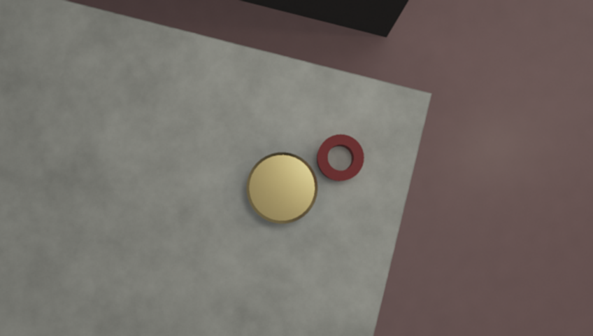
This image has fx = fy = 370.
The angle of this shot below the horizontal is 87 deg.
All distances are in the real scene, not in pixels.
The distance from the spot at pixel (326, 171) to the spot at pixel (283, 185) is 5.7cm.
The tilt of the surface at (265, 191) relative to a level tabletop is 0 deg.
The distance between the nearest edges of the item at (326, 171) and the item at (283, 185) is 0.9cm.
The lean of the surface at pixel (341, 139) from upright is 90 deg.
